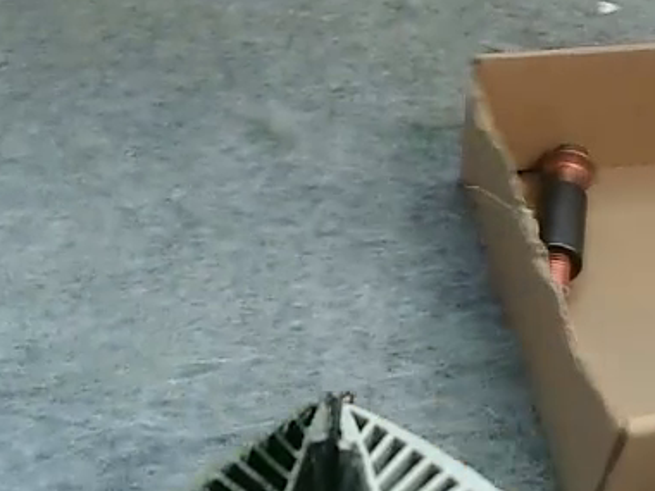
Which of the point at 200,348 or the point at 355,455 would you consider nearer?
the point at 355,455

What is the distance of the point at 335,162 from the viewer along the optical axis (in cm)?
31.4

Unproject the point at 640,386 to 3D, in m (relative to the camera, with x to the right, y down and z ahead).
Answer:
(0.095, 0.043, 0.228)

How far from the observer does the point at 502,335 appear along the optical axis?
0.247 m

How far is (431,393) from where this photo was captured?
9.16 inches

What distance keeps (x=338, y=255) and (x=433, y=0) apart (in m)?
0.187

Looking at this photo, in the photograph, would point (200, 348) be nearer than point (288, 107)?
Yes

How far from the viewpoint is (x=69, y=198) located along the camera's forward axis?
306 mm

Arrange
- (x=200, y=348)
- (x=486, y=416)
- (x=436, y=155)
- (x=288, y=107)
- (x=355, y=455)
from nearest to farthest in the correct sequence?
(x=355, y=455) < (x=486, y=416) < (x=200, y=348) < (x=436, y=155) < (x=288, y=107)

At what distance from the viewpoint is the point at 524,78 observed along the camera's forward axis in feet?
0.883

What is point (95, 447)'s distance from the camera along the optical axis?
0.744 ft

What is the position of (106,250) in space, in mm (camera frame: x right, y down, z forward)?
(-79, 2, 285)

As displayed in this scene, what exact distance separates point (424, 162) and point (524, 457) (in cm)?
13.6

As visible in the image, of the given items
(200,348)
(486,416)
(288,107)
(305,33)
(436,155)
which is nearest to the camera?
(486,416)

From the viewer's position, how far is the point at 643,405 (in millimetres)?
223

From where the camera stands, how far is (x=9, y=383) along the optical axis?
9.67 inches

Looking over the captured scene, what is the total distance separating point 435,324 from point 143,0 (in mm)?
255

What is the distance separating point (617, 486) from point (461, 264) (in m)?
0.108

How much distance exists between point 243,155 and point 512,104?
0.359 feet

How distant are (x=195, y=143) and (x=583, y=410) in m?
0.202

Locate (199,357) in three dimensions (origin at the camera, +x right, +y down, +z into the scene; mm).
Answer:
(-41, 36, 248)

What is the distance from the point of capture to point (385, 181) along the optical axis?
0.999 ft

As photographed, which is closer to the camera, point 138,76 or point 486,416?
point 486,416
